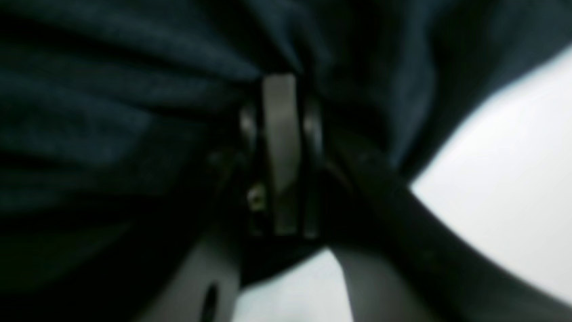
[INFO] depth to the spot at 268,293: 0.116 m
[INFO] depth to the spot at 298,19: 0.107 m
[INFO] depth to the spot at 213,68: 0.103 m
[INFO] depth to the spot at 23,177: 0.096 m
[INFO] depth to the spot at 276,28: 0.103 m
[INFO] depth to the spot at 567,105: 0.137 m
